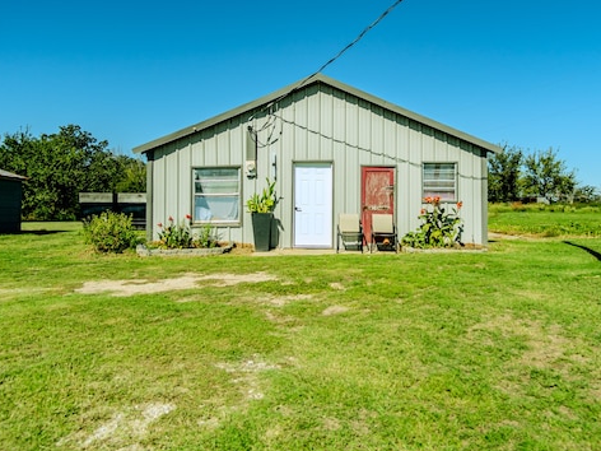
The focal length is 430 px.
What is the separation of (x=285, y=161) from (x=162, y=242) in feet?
11.3

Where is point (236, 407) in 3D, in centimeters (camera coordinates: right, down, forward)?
(-35, 100, 243)

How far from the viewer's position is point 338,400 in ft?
8.07

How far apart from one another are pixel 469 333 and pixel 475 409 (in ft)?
4.13

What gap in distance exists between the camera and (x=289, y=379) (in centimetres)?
275

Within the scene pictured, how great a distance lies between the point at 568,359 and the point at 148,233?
9.66 metres

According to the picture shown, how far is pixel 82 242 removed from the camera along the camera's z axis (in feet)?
39.7

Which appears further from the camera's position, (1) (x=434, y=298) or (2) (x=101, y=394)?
(1) (x=434, y=298)

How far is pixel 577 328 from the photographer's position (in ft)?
11.2

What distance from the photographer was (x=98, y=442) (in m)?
2.16

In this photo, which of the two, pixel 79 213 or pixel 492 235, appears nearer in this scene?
pixel 492 235

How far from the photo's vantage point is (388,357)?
3.05 meters

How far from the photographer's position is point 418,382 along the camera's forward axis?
263cm

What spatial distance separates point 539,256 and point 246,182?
6639mm

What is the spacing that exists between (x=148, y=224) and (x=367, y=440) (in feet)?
31.4

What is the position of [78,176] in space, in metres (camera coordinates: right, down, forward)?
(-13.08, -2.94, 25.97)

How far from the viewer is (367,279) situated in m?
5.89

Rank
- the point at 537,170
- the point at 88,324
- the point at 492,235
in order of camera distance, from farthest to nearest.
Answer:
the point at 537,170
the point at 492,235
the point at 88,324

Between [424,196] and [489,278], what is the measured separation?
4772mm

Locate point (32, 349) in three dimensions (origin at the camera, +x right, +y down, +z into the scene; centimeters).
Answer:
(-200, 93, 337)

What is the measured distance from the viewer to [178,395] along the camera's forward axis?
2.58 metres

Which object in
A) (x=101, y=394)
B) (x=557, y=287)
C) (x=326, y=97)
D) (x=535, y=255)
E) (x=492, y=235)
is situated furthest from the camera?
(x=492, y=235)
